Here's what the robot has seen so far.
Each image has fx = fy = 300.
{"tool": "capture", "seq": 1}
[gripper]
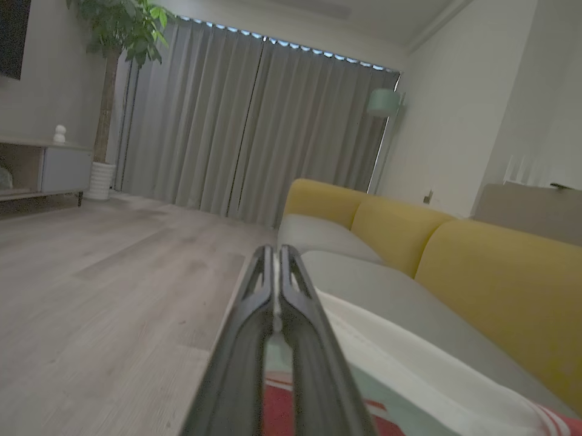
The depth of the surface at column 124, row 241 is 186cm.
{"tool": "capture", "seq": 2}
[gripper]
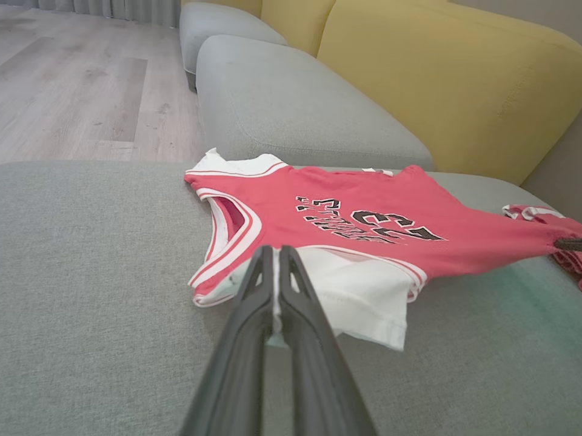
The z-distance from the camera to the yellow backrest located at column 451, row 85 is 85cm.
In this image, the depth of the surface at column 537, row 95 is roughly 72cm.
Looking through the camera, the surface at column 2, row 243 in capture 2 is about 26cm away.
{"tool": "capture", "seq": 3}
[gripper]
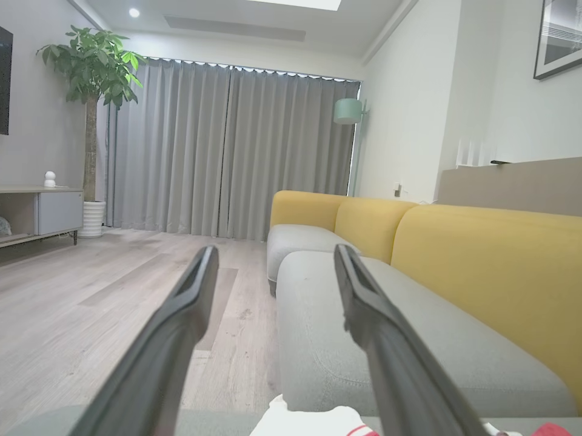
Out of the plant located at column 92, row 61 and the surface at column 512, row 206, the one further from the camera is the plant located at column 92, row 61.
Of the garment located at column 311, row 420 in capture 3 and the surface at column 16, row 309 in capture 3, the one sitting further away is the surface at column 16, row 309 in capture 3.
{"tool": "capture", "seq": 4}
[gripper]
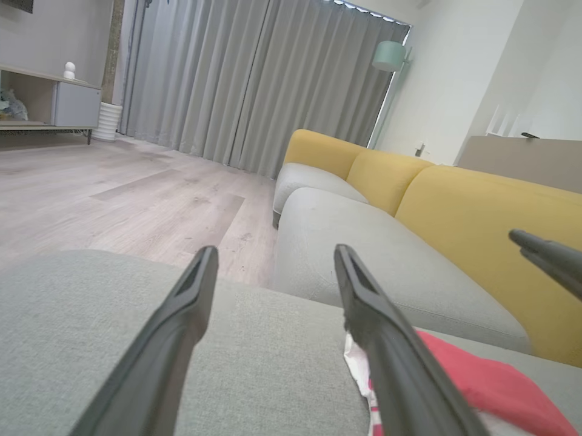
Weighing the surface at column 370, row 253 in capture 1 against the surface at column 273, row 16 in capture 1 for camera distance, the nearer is the surface at column 370, row 253 in capture 1.
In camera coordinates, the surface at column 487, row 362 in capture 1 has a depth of 69cm.
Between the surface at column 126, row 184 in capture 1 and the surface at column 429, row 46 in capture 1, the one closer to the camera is the surface at column 429, row 46 in capture 1.
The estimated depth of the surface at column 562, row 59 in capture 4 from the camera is 162cm.
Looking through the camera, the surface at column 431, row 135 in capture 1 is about 238cm away.
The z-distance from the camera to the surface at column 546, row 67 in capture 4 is 170cm.
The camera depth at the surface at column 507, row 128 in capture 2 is 77cm.
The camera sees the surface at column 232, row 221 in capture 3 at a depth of 364cm.
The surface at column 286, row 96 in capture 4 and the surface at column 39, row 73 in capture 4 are 237cm apart.
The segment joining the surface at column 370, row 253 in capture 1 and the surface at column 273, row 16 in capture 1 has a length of 287cm.
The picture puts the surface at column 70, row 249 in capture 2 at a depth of 27cm.
